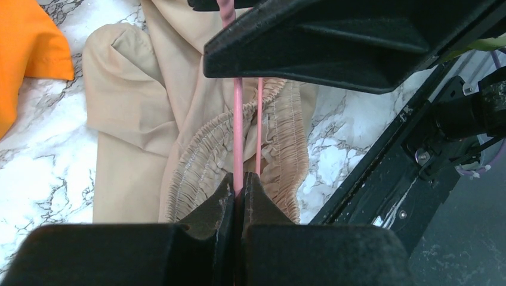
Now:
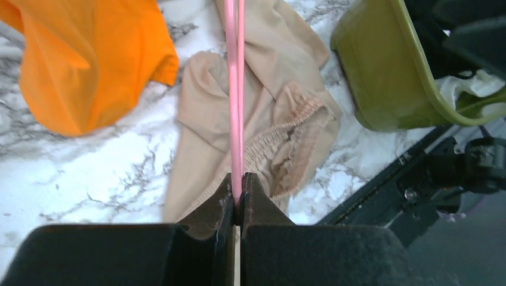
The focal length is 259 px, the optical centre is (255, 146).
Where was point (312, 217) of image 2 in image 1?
[305, 213]
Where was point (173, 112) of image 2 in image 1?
[83, 116]
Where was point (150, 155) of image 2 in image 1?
[59, 183]
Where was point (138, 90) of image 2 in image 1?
[8, 93]
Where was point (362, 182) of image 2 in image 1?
[360, 154]
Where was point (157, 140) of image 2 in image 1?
[65, 161]
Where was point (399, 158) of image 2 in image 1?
[399, 115]
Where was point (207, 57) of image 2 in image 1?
[112, 29]
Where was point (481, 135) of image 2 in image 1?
[490, 67]
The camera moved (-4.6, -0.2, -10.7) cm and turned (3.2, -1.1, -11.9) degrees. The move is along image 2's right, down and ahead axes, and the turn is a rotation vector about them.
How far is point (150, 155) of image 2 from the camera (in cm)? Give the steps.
Match in image 1: (59, 183)
Lens distortion: small
Without the rotation = (59, 183) rotated by (-3.2, 1.1, 11.9) degrees = (61, 157)
Shift in x = 61 − 150 = -89 px
Pixels from centre = 61 − 255 = -194 px
Depth = (focal length × move right − pixels from centre × move ahead) ÷ shift = (259 × (-4.6) − (-194) × (-10.7)) ÷ (-89) = (-1191.4 − 2075.8) ÷ (-89) = -3267.2 ÷ (-89) = 36.7 cm
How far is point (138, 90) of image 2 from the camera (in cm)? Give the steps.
Match in image 1: (8, 93)
Lens distortion: small
Without the rotation = (8, 93) rotated by (-3.2, 1.1, 11.9) degrees = (35, 61)
Shift in x = 35 − 138 = -103 px
Pixels from centre = 35 − 255 = -220 px
Depth = (focal length × move right − pixels from centre × move ahead) ÷ shift = (259 × (-4.6) − (-220) × (-10.7)) ÷ (-103) = (-1191.4 − 2354) ÷ (-103) = -3545.4 ÷ (-103) = 34.4 cm
